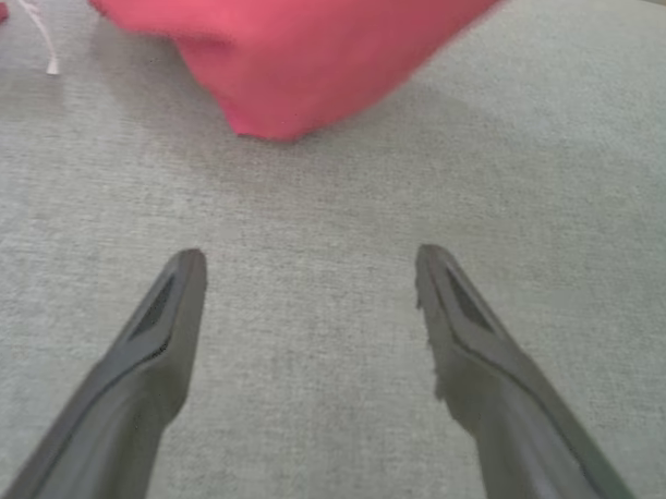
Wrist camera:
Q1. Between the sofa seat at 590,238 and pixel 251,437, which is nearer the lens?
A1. pixel 251,437

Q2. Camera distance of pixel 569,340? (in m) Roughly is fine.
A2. 0.18

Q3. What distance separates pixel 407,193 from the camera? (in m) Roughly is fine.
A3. 0.20

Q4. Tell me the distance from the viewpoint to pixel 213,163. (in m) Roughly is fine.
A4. 0.19

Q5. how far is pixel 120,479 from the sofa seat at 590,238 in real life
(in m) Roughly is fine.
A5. 0.19

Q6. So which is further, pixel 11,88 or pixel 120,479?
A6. pixel 11,88

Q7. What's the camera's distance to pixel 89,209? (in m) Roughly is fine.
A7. 0.16

